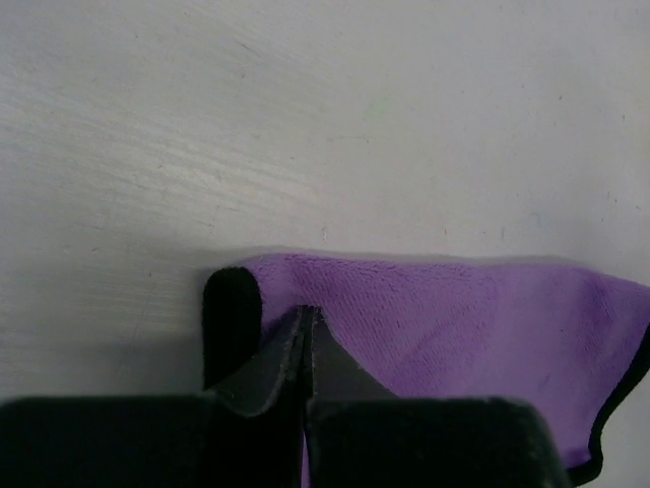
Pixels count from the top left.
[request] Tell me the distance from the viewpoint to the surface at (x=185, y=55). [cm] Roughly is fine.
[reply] Roughly 12 cm
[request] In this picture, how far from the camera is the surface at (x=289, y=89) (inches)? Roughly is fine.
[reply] Roughly 6 in
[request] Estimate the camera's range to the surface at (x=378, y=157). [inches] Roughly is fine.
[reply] Roughly 7 in
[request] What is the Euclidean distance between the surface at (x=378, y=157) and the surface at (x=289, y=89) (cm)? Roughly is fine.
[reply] Roughly 5 cm
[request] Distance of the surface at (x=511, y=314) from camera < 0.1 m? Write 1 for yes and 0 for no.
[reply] 0
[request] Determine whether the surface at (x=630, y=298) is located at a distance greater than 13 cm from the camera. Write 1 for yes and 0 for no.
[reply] 1
